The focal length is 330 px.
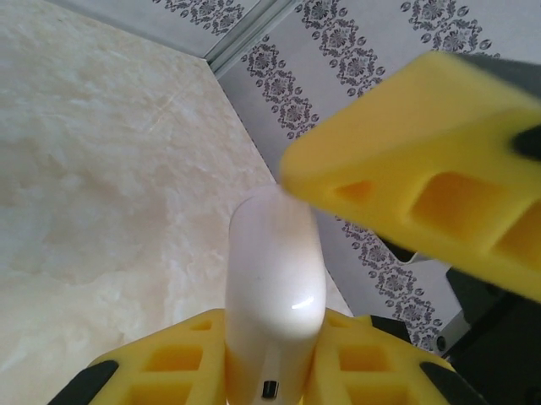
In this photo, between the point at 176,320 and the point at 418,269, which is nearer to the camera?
the point at 176,320

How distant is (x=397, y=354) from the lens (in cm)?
6.5

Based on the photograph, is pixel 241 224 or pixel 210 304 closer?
pixel 241 224

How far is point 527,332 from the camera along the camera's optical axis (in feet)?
0.308

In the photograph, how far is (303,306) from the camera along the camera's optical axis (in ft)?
0.203

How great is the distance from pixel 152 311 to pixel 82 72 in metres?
0.253

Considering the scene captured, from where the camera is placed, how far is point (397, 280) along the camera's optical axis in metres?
0.583

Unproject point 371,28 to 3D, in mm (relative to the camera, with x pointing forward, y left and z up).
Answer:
(540, -175, 291)

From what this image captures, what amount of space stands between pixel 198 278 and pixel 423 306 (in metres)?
0.433

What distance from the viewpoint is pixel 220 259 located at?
362 mm

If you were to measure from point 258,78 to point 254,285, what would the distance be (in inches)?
24.91

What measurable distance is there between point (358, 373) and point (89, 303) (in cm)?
22.3

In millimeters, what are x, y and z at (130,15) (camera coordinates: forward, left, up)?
(466, 190, 269)

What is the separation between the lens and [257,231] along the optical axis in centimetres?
6.9

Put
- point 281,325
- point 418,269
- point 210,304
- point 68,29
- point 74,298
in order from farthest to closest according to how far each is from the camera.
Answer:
point 418,269, point 68,29, point 210,304, point 74,298, point 281,325

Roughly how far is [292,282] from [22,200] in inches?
9.47

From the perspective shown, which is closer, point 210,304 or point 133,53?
point 210,304

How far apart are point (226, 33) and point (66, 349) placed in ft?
1.904

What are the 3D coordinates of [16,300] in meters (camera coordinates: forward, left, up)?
(0.197, 0.149, -0.057)

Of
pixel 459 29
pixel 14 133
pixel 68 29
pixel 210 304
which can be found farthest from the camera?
pixel 459 29

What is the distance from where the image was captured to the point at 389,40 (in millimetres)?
532

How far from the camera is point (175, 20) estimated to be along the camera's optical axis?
1.703ft

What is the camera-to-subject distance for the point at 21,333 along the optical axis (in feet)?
0.627
